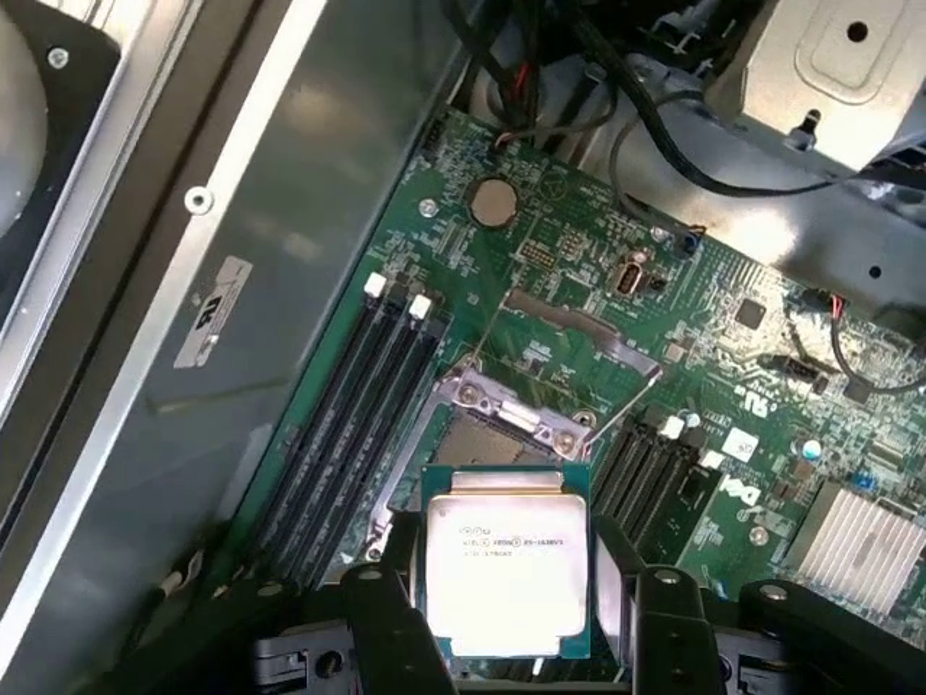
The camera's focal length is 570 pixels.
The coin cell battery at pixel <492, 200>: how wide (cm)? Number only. 1.9
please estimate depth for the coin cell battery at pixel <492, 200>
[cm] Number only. 24.3
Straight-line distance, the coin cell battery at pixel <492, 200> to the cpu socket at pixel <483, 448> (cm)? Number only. 10.6
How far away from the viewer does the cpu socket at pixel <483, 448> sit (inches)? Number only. 9.7
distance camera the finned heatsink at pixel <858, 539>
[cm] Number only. 24.1
